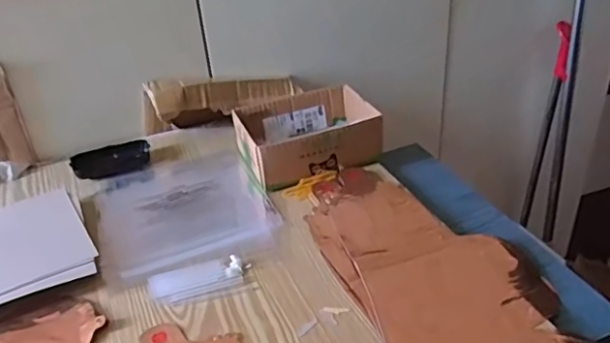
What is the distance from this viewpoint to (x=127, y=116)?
915 millimetres

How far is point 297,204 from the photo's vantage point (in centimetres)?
74.1

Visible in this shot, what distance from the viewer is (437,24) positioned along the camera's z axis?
1.081 meters

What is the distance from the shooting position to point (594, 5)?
4.403ft

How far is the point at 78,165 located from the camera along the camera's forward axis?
2.731 feet

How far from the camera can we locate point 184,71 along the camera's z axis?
92.6 centimetres

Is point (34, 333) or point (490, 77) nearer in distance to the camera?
point (34, 333)

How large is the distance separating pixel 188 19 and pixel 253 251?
1.371ft

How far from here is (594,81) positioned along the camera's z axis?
1434 millimetres

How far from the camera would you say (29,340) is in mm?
583

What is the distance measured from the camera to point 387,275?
61.9cm

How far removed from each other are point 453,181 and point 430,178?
0.033 meters

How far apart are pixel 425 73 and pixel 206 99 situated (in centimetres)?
46.5

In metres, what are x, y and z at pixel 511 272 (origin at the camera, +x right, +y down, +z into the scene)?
(0.229, 0.112, 0.629)

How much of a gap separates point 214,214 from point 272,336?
219mm

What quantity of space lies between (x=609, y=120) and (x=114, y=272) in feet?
6.447

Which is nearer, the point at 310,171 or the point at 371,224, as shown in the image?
the point at 371,224

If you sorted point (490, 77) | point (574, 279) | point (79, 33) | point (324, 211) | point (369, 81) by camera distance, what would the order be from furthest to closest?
point (490, 77)
point (369, 81)
point (79, 33)
point (324, 211)
point (574, 279)

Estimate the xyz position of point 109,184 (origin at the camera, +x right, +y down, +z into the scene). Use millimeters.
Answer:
(-286, 19, 834)

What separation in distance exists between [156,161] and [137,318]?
0.336 metres

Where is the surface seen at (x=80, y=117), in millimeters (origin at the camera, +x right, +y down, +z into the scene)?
(-352, -84, 892)

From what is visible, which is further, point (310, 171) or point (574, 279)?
point (310, 171)

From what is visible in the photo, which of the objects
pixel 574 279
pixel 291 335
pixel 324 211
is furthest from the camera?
pixel 324 211
